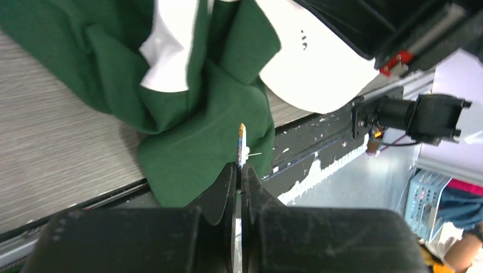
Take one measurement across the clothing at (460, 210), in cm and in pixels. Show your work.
True size ≈ 12.0 cm
Endpoints: (457, 227), (465, 192)
Size in the image = √((465 - 457)² + (227 - 192)²) = 36 px
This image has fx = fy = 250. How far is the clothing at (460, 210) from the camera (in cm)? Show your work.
Depth = focal length × true size / size in the image = 250 × 12.0 / 36 = 83.3 cm
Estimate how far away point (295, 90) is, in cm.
35.7
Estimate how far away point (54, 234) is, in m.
0.032
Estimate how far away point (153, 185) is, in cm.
26.2
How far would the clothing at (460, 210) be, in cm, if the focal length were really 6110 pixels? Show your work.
Depth = focal length × true size / size in the image = 6110 × 12.0 / 36 = 2036.7 cm
